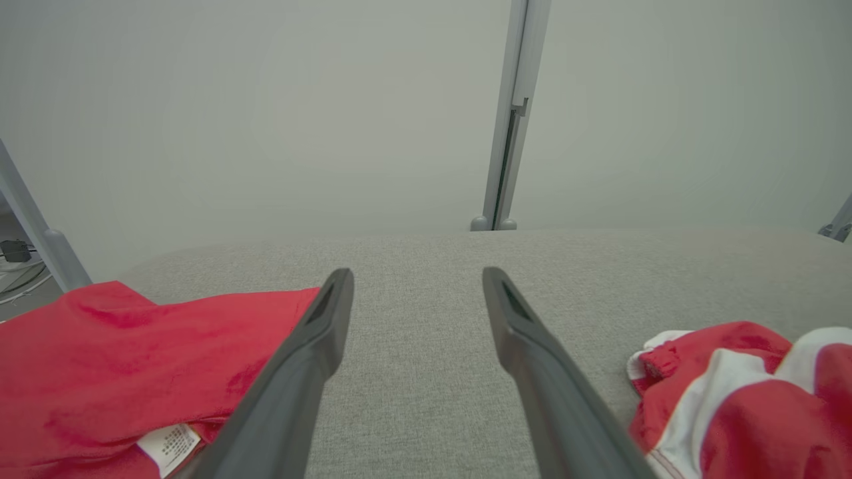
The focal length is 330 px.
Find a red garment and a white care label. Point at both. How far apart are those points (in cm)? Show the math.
Red garment: pixel (122, 366), depth ~ 18.6 cm
White care label: pixel (170, 443), depth ~ 17.5 cm
Difference in the image plane ~ 5.4 cm
Depth difference = 18.6 - 17.5 = 1.1 cm
Total distance = sqrt(difference in the image plane**2 + depth difference**2) = sqrt(5.4**2 + 1.1**2) = 5.5 cm
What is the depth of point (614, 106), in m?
0.66
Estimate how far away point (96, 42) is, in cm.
51.3
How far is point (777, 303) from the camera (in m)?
0.32
